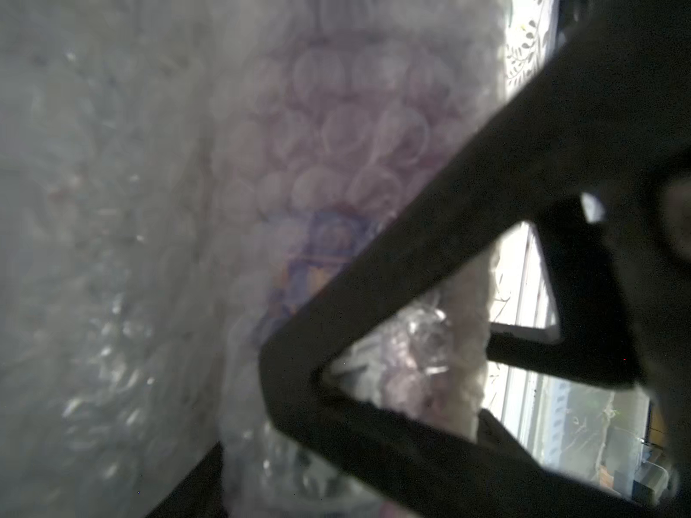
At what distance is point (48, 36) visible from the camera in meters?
0.07

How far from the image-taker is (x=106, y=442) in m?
0.08

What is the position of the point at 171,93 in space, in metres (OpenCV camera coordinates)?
(-0.046, -0.041, 0.081)

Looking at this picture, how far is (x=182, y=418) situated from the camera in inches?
3.43

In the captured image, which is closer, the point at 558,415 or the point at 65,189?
the point at 65,189

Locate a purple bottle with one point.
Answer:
[332, 134]

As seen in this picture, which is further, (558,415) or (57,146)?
(558,415)

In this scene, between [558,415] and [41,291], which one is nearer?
[41,291]

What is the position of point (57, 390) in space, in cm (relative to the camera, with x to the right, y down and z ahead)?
(-6.7, 2.9, 7.3)

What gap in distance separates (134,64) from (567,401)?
0.35m

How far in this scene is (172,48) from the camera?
80 mm

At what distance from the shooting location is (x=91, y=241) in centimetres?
7.4

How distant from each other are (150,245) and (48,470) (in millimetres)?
53

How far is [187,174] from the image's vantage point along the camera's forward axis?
0.08 meters

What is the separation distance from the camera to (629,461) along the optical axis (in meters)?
0.42

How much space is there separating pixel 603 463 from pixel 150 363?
496 mm

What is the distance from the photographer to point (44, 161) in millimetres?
69

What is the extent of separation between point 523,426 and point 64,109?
283mm
